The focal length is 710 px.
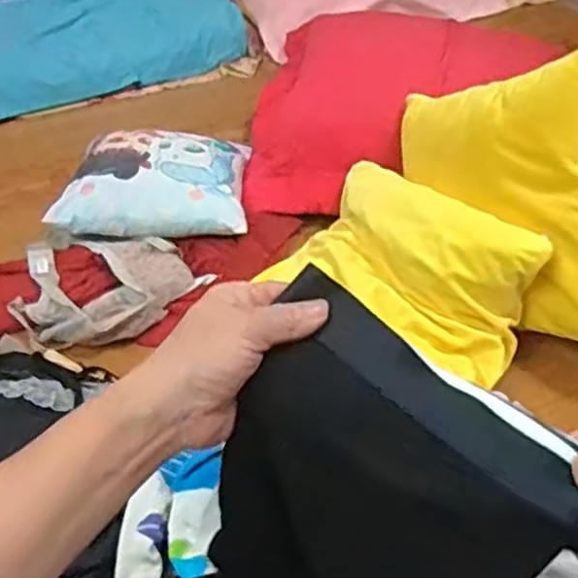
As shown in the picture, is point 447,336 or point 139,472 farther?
point 447,336

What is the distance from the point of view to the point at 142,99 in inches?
56.45

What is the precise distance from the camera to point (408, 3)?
5.438 feet

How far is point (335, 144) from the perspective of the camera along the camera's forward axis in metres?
1.139

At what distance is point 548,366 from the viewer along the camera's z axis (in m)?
0.936

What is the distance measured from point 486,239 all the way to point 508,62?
0.440 metres

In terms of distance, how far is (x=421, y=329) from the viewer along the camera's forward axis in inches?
35.04

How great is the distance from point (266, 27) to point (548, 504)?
1432 mm

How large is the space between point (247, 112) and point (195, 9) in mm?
308

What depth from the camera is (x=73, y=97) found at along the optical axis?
1425 millimetres

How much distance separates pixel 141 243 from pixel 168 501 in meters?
0.444

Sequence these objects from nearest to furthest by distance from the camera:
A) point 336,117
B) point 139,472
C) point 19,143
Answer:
point 139,472
point 336,117
point 19,143

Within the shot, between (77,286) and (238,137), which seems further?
(238,137)

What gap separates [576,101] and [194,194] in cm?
51.3

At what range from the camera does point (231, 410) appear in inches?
15.88

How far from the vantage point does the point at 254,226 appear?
1.096 m

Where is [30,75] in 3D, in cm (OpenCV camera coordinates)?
(-53.6, -44.4, 140.7)

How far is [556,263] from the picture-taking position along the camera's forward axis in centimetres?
84.3

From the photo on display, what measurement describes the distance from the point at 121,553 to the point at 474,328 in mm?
483

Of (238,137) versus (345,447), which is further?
(238,137)

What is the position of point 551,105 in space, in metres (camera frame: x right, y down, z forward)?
(0.289, -0.205, 0.819)

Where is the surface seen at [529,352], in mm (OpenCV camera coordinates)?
(307, 81, 951)

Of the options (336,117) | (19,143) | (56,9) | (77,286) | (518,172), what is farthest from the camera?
(56,9)
